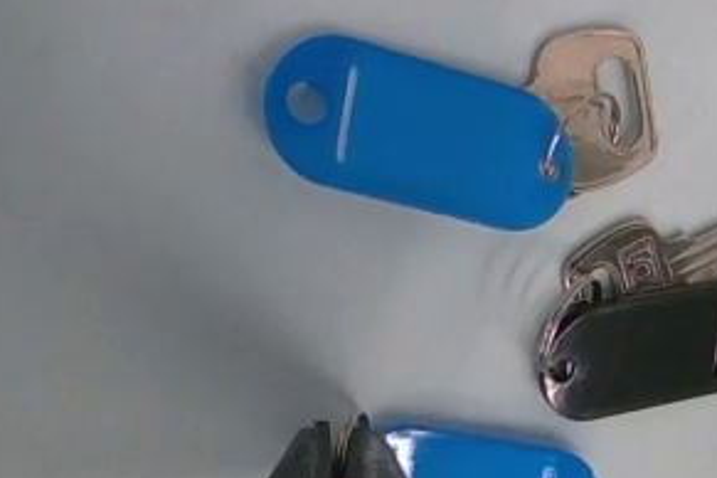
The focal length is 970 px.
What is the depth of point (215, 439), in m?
0.149
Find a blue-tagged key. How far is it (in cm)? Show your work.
Pixel: (373, 121)
Edges: (399, 203), (439, 64)
Apparent span = √((439 − 399)² + (203 − 64)²) = 145 px
Actual span ≈ 2.1 cm
Distance = focal length × actual span / apparent span = 970 × 2.1 / 145 = 14.0 cm
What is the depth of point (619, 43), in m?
0.153
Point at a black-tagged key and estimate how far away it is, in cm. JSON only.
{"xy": [673, 343], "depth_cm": 16.9}
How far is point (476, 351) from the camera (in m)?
0.160
